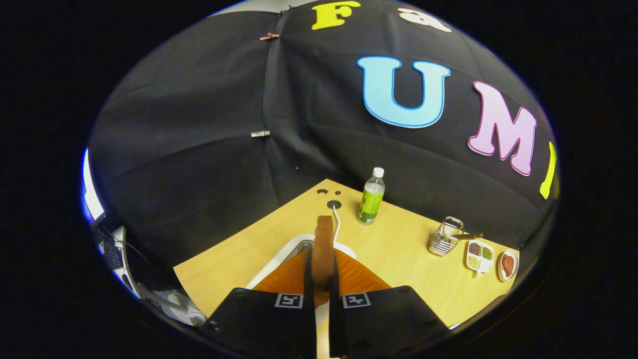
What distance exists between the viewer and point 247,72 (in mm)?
517

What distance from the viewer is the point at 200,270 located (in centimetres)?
29.5

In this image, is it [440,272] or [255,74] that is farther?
[255,74]

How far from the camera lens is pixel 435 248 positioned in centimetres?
37.5

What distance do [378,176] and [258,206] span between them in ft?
2.236

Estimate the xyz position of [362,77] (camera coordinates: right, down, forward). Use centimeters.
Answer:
(14.7, -47.5, 47.5)

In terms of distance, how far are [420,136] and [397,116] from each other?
4.54 inches

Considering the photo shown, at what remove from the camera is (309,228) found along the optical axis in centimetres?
49.9

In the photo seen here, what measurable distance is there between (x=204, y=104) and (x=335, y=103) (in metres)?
0.561

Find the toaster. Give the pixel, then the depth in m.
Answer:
[279, 259], 0.207 m

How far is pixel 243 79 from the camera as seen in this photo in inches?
20.65

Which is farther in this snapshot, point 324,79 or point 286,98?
point 286,98

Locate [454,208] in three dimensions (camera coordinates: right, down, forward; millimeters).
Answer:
(521, 100, 488)

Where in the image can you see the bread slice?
[323, 249]

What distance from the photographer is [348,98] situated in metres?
0.559

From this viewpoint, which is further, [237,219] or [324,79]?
[237,219]

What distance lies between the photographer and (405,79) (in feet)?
1.279

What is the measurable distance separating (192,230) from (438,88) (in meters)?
1.176

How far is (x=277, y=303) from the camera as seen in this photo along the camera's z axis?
0.192 feet
